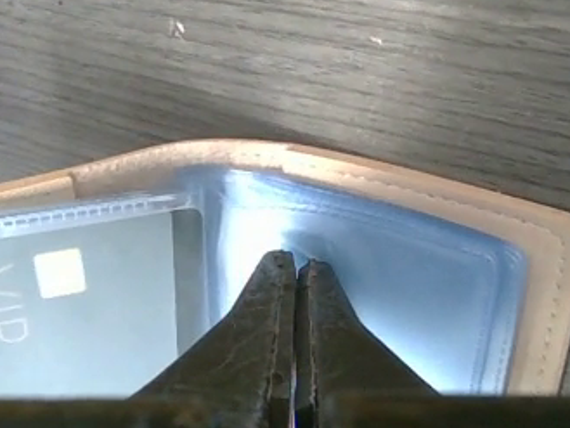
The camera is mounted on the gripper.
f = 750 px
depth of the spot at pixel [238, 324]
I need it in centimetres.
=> 10.3 cm.
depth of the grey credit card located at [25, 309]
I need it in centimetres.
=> 14.4 cm.
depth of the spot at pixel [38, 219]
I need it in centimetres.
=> 13.7 cm.
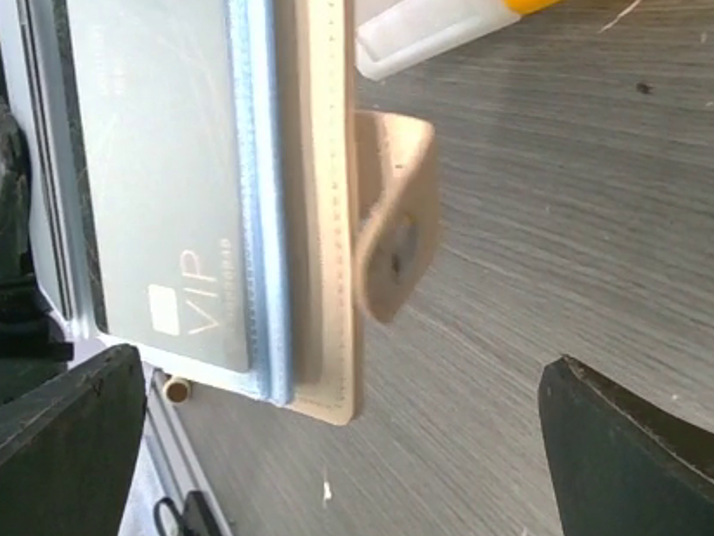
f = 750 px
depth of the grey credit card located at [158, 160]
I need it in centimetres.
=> 15.6 cm.
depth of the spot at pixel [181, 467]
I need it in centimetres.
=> 66.4 cm.
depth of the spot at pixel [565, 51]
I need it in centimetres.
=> 31.1 cm.
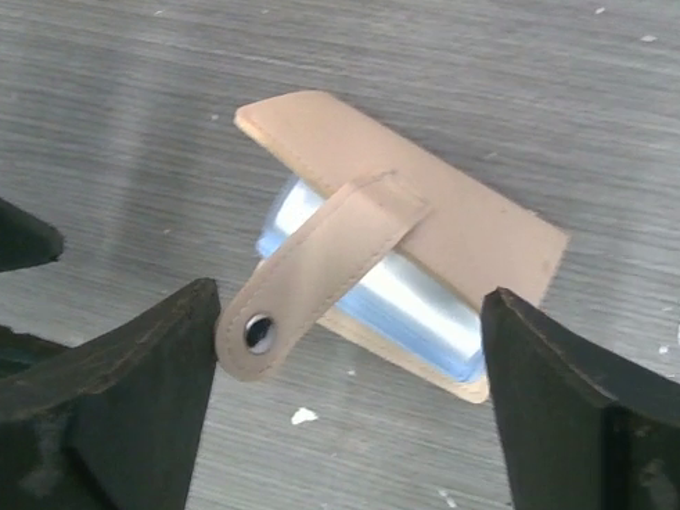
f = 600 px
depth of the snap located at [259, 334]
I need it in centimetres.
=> 13.8 cm.
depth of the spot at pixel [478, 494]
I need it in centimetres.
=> 23.7 cm.
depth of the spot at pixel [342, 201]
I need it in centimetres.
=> 15.1 cm.
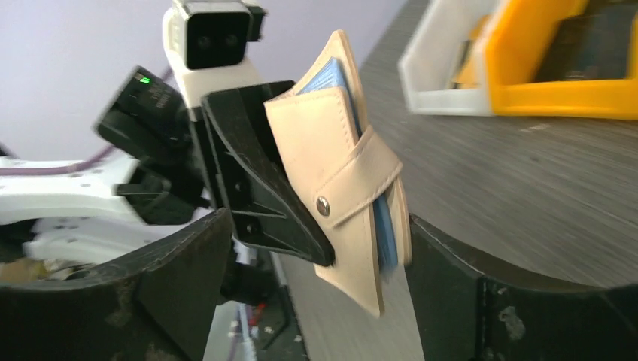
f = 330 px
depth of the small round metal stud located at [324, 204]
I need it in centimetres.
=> 15.7 cm.
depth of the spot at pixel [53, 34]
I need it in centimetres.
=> 55.5 cm.
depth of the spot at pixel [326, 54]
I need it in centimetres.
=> 14.9 cm.
